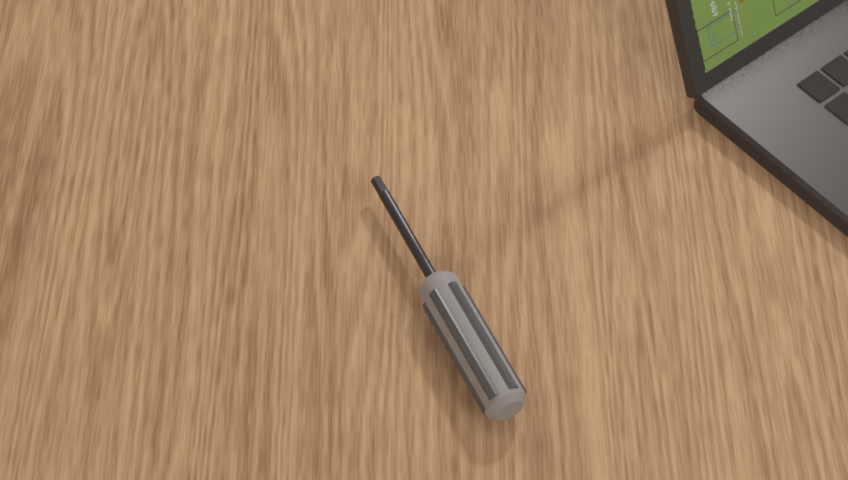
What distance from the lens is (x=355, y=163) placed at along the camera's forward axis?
2.642ft

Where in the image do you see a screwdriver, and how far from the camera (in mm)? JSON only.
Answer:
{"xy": [461, 328], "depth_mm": 724}

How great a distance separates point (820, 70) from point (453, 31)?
0.641ft

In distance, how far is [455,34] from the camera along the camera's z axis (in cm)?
86.5

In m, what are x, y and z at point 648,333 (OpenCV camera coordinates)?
(0.105, 0.044, 0.753)

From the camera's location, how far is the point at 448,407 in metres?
0.722

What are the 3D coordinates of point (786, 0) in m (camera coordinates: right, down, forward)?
(0.192, -0.127, 0.854)

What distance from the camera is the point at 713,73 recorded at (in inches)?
32.86

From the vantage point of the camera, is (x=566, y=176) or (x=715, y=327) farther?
(x=566, y=176)

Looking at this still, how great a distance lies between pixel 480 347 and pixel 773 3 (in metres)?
0.269

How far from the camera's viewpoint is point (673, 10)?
812mm

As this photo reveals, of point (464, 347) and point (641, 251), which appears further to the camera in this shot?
point (641, 251)

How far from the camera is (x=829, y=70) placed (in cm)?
84.8

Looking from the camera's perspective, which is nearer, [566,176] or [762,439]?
[762,439]

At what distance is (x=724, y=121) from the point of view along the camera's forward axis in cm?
82.5

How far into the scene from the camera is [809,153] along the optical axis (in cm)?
81.3

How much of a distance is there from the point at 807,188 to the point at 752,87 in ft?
0.226

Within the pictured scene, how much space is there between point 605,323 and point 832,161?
6.07 inches
